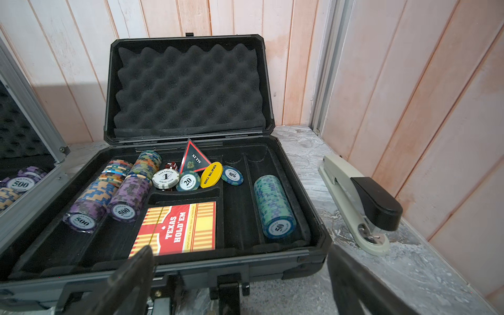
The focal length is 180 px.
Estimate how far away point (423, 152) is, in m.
0.270
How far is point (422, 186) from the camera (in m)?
0.272
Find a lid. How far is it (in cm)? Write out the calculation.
Pixel: (189, 87)
Edge pixels: (107, 92), (268, 85)
Size in the image = √((268 - 107)² + (92 - 85)²) = 161 px
Real size ≈ 33.0 cm
Depth = focal length × real size / size in the image = 180 × 33.0 / 161 = 36.9 cm
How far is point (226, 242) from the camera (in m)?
0.204
